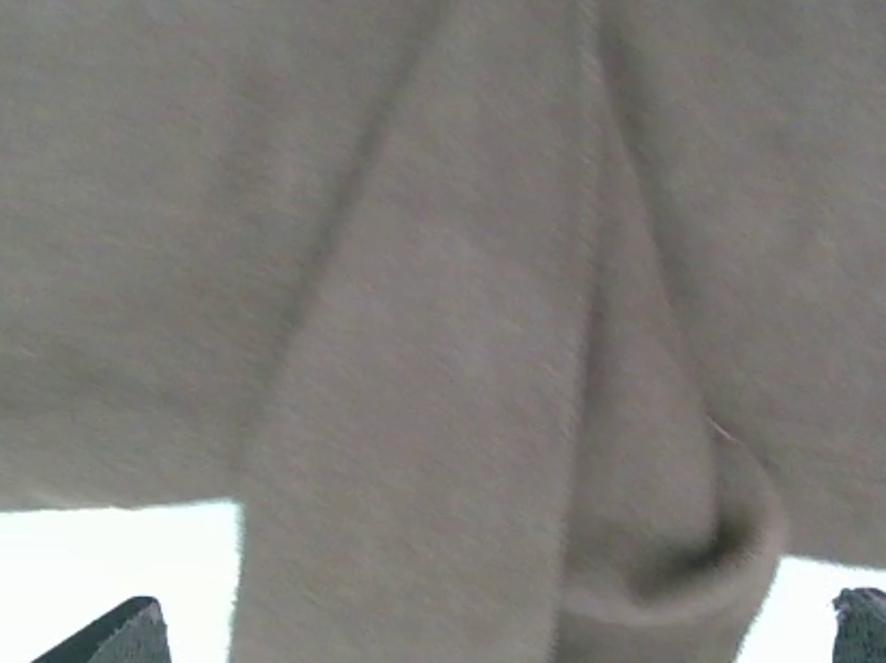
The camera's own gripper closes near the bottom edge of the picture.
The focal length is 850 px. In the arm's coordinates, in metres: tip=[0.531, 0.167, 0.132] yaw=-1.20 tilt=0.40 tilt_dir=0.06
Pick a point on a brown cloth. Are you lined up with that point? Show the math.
Brown cloth: at (537, 200)
Where the gripper would land: (442, 452)
Error right in the image ≈ 0.023 m
Error up in the image ≈ 0.057 m
Image right, in the arm's axes = (cos(yaw), sin(yaw)) = (cos(-1.20), sin(-1.20)) = (0.362, -0.932)
Image up, in the arm's axes = (-sin(yaw), cos(yaw)) = (0.932, 0.362)
Move = error right · image right + error up · image up = 0.023 · (0.362, -0.932) + 0.057 · (0.932, 0.362) = (0.061, -0.001) m
Goal = tip + move = (0.531, 0.167) + (0.061, -0.001) = (0.592, 0.166) m
Length of the move = √(0.061² + (-0.001)²) = 0.061 m
Lined up (within 0.02 m)? 0.061 ≥ 0.02, so no
